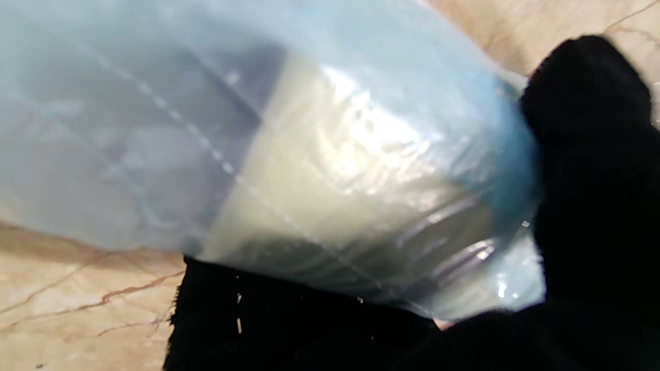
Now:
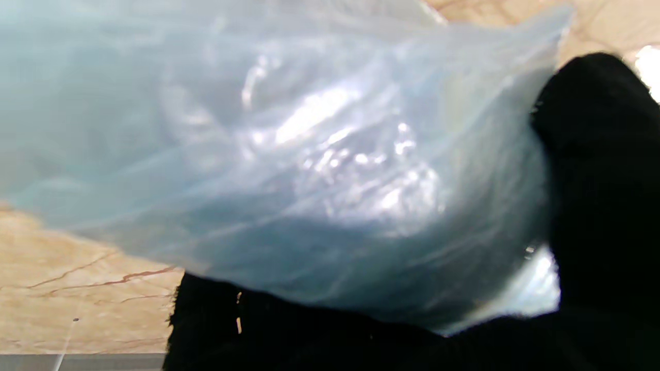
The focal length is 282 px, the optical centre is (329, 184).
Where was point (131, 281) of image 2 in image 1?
[111, 303]
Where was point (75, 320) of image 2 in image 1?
[39, 367]
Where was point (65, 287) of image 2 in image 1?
[29, 316]
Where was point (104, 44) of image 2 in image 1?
out of view
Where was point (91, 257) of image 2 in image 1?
[65, 269]
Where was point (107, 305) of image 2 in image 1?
[80, 341]
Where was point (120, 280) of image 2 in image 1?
[98, 302]
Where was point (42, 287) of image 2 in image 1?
[0, 318]
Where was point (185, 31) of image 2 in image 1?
out of view
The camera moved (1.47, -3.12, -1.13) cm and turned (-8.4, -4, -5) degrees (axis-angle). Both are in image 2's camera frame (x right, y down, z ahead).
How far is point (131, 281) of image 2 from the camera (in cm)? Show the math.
Match in image 1: (111, 303)
Lens distortion: small
Corrected for the turn = (111, 303) rotated by (8.4, 4, 5) degrees = (142, 236)
Disparity in y = 236 − 281 = -45 px
Pixels from centre = 236 − 184 = 52 px
Depth = (focal length × move down − pixels from centre × move ahead) / disparity = (282 × (-3.12) − 52 × (-1.13)) / (-45) = (-879.84 − (-58.76)) / (-45) = -821.08 / (-45) = 18.2 cm
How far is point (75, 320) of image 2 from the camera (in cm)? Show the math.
Match in image 1: (39, 367)
Lens distortion: too large to triangulate
Depth by eye ≈ 21.6 cm
